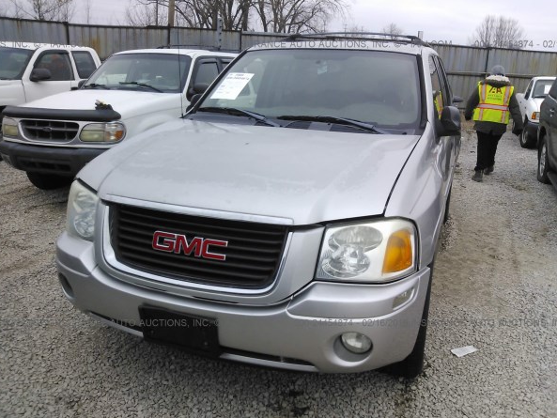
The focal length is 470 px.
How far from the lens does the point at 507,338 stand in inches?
117

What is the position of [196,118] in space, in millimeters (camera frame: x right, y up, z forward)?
(-585, 647, 3351)

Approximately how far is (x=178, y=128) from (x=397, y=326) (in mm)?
1924

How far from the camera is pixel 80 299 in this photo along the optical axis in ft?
7.67

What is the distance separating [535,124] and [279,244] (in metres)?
9.69

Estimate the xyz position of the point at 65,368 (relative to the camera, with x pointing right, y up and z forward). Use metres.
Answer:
(-1.18, -0.89, 2.61)

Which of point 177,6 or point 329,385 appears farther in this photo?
point 177,6

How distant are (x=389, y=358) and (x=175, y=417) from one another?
3.52 feet

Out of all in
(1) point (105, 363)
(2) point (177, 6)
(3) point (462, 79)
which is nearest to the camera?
(1) point (105, 363)

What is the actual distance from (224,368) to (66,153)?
3.35 meters

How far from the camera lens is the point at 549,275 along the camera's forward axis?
3.98m

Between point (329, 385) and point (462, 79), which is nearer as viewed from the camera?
point (329, 385)

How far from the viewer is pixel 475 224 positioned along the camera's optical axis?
17.3 feet

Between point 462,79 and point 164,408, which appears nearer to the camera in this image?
point 164,408

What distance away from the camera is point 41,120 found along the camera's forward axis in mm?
5156

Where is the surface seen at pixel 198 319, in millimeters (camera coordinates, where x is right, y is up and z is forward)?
(-348, -483, 2037)

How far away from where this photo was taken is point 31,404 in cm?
234

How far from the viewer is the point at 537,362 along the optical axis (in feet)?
8.96

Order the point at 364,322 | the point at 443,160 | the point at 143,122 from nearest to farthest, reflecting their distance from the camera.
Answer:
the point at 364,322
the point at 443,160
the point at 143,122

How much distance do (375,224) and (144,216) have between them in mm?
1043

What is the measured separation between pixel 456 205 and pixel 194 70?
3.92 m

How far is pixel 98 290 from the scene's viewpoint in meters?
2.22

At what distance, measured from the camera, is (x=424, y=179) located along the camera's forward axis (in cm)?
239
